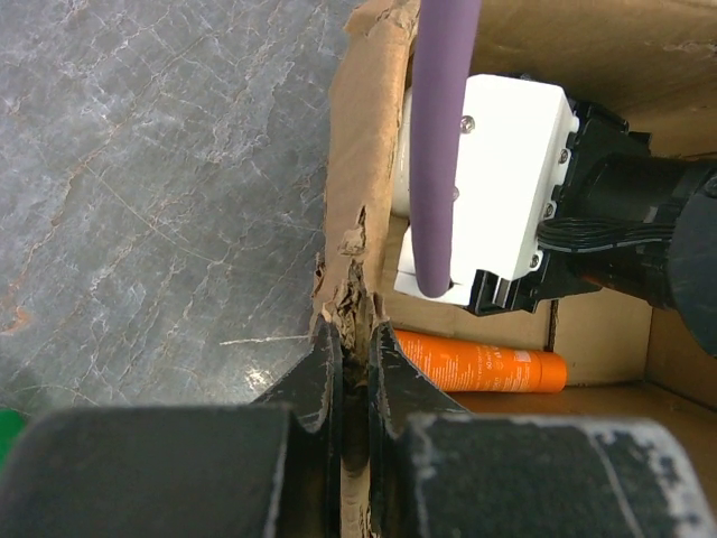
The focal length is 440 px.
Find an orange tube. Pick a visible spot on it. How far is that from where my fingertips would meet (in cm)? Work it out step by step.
Where the fingertips would meet: at (358, 327), depth ≈ 14.9 cm
Orange tube: at (462, 367), depth ≈ 28.6 cm
Forward = object depth − fingertip depth = 28.6 − 14.9 = 13.7 cm
Right of the fingertips ≈ 6.5 cm
Down from the fingertips ≈ 4.4 cm
Straight-line distance = √(forward² + right² + down²) = √(13.7² + 6.5² + 4.4²) = 15.8 cm
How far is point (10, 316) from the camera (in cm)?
29.3
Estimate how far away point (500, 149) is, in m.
0.13
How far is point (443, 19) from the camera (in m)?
0.08
